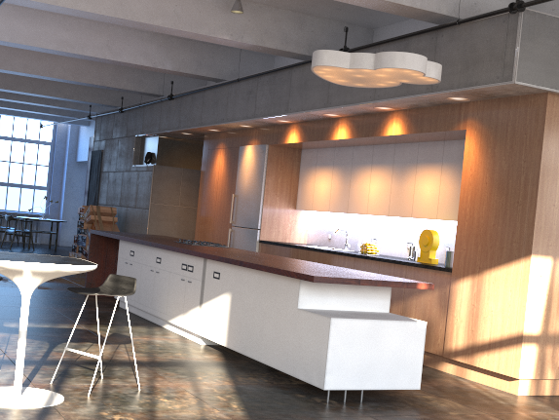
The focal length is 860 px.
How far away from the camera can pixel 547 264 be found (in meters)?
7.73

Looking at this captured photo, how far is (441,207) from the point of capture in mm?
9744

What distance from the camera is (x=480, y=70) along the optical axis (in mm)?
7753

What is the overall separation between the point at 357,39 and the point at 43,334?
5554mm

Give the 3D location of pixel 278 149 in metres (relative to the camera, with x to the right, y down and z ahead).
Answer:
(-0.02, -0.88, 12.66)

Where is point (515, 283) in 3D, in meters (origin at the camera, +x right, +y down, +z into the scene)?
(2.13, 0.66, 7.78)

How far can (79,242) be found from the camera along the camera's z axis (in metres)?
17.0

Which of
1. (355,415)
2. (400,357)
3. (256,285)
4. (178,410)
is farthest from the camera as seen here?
(256,285)

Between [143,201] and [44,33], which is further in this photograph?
[143,201]

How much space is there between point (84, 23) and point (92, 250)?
3.29 m

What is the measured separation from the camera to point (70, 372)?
6.77 m

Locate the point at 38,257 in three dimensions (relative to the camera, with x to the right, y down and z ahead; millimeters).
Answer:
(-1644, 326, 5867)

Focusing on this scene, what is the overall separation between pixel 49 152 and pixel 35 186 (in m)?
1.08

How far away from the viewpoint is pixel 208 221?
14.3 meters

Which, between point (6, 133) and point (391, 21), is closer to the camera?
point (391, 21)

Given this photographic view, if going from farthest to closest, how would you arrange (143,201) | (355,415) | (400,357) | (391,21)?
(143,201), (391,21), (400,357), (355,415)

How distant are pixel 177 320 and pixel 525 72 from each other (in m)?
4.45

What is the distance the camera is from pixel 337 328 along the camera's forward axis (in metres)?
6.55

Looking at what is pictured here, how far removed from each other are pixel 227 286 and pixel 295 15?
4144 mm

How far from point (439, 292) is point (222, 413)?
11.7 ft

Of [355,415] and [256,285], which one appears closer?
[355,415]

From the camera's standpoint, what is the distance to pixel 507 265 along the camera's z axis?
789cm

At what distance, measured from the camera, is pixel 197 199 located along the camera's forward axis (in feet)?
52.6
